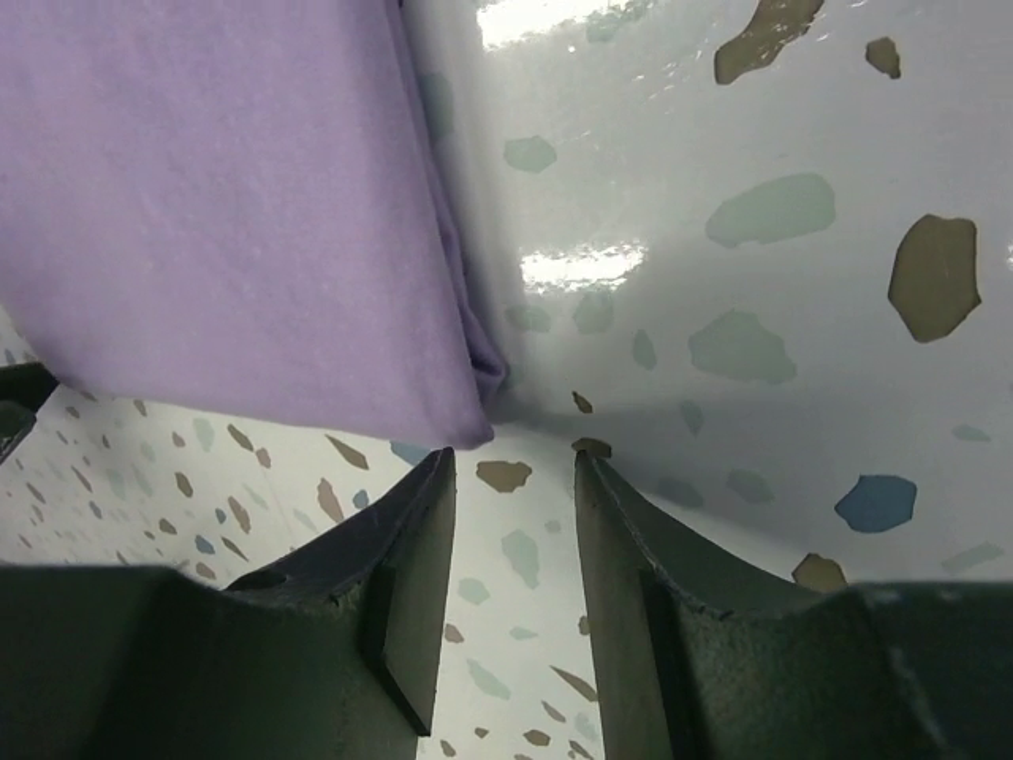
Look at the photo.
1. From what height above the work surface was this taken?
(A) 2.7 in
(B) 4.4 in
(B)
